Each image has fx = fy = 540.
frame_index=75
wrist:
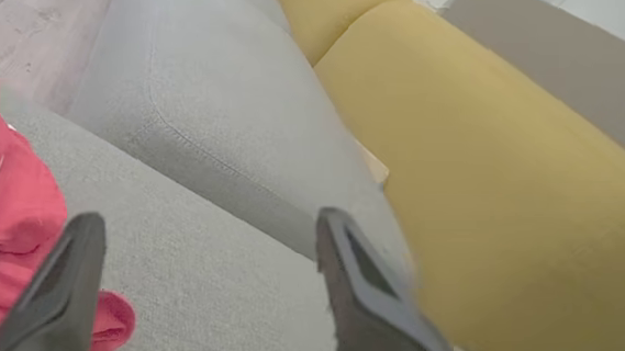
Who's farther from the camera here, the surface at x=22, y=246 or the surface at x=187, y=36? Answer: The surface at x=187, y=36, it's more distant.
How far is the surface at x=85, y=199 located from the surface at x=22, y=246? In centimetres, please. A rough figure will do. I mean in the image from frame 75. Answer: approx 11 cm
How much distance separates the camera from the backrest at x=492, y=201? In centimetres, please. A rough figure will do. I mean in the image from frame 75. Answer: Estimated at 96 cm.
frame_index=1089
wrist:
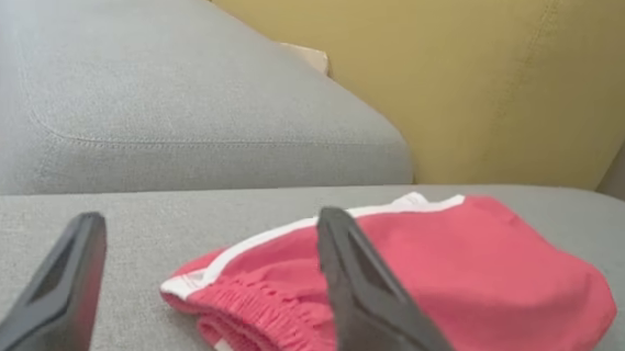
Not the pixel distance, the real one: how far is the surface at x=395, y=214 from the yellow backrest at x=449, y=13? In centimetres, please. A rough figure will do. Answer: Estimated: 52 cm.
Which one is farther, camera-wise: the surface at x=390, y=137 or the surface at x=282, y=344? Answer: The surface at x=390, y=137 is further away.
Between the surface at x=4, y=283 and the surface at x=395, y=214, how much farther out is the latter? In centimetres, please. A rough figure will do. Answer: 14 cm, approximately.
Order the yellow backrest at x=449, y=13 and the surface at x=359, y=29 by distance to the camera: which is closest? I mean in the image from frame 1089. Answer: That's the yellow backrest at x=449, y=13.
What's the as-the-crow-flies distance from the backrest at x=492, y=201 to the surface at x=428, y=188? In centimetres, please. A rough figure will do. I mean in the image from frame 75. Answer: Close to 15 cm.
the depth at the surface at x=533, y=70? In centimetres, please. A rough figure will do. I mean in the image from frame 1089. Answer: I'd say 77 cm.
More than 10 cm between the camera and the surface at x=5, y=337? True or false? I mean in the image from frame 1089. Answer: False
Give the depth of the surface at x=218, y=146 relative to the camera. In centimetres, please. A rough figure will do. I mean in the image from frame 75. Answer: I'd estimate 69 cm.
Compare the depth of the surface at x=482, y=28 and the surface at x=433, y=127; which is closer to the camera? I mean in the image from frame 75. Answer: The surface at x=433, y=127 is closer.
